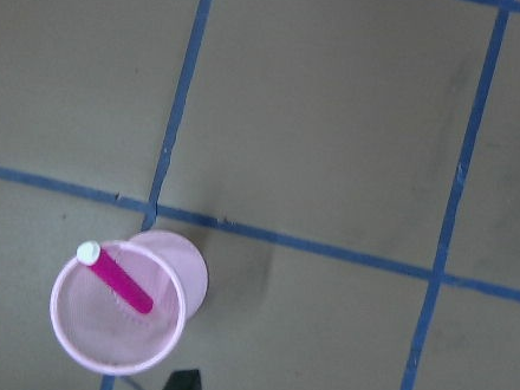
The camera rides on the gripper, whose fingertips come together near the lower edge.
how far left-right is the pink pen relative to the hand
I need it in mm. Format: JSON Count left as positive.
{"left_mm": 159}
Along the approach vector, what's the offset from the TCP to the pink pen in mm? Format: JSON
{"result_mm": 184}
